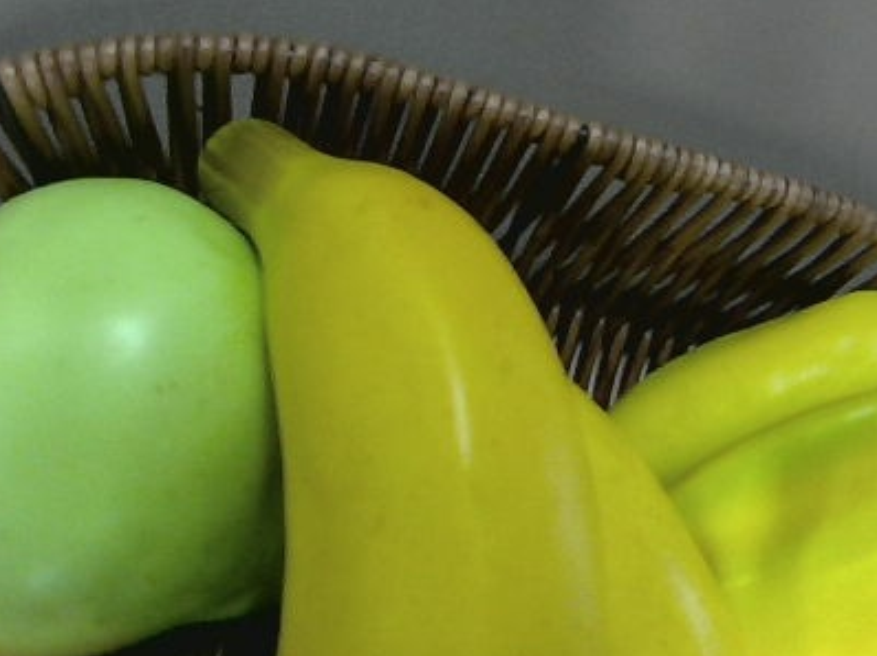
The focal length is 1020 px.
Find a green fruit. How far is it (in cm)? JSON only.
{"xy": [73, 478], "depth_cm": 13.9}
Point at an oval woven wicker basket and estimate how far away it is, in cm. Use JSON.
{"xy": [651, 247], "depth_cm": 21.0}
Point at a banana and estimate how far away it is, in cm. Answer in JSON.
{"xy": [485, 542], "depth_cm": 11.6}
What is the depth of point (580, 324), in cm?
22.7
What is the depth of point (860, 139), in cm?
25.5
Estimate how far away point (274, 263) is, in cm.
15.1
